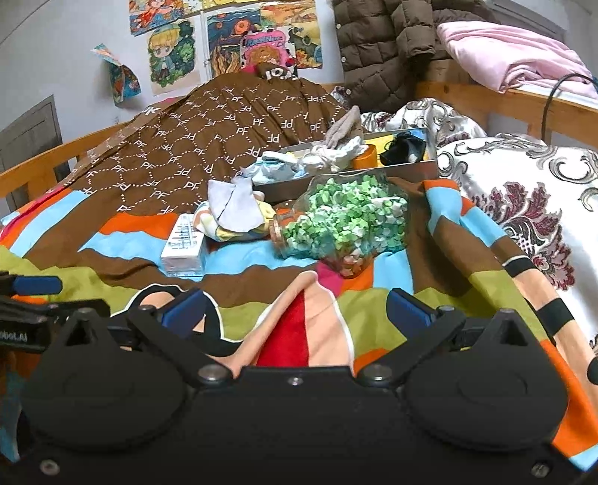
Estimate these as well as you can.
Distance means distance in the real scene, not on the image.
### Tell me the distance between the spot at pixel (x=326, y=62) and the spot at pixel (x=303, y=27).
22.4 cm

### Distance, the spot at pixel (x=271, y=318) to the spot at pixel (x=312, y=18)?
140.4 cm

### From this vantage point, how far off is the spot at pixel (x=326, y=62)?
113.7 cm

